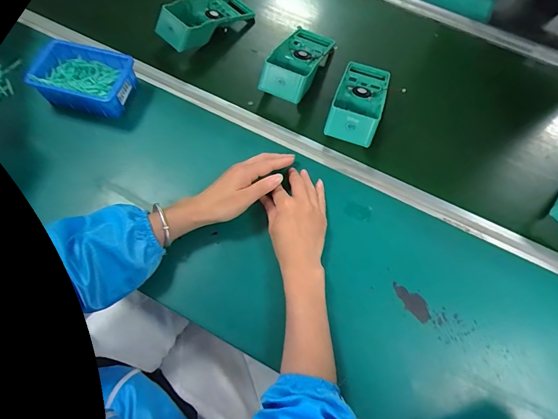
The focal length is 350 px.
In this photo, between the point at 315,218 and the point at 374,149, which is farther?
the point at 374,149

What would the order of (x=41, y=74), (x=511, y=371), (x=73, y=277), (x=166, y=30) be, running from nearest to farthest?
(x=73, y=277) < (x=511, y=371) < (x=41, y=74) < (x=166, y=30)

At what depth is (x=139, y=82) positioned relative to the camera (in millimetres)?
603

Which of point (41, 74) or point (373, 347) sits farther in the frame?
point (41, 74)

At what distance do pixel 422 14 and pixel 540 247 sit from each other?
0.508 meters

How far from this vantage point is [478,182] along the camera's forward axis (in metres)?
0.740

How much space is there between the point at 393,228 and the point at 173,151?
375 mm

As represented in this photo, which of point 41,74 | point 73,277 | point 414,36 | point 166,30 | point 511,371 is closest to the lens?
point 73,277

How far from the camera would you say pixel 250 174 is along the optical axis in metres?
0.483

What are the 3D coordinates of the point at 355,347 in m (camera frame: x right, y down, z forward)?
(0.100, 0.180, 0.459)

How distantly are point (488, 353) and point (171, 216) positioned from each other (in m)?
0.455

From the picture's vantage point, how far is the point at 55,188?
0.562m

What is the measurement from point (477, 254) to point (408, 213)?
0.113 meters

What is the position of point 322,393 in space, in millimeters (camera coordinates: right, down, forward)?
(45, 193, 369)

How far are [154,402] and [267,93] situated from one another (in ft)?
1.638

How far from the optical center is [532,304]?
495 mm

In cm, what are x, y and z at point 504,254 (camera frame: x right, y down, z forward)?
(33.5, 6.6, 52.2)

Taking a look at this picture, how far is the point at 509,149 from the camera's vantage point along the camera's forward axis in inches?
28.81

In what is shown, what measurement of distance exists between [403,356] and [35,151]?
0.633 meters

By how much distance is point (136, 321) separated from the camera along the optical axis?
0.561 metres

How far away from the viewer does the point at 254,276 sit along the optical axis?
1.622 feet

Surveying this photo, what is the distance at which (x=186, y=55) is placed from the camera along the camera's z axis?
2.178 feet
